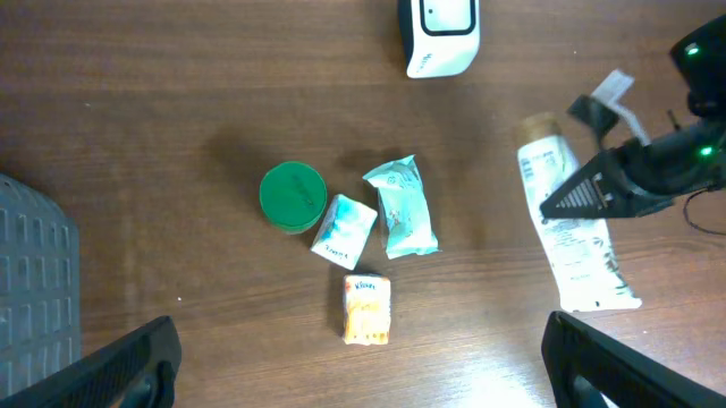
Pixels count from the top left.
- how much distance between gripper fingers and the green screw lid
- 0.279 metres
